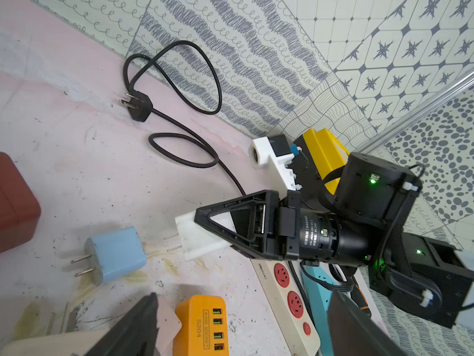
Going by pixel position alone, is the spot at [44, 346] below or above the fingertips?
below
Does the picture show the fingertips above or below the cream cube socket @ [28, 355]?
above
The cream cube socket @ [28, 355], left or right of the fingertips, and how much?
left 0.121 m
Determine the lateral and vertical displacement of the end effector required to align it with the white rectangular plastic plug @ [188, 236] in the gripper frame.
left 0.057 m; down 0.056 m
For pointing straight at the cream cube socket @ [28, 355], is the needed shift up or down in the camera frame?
down
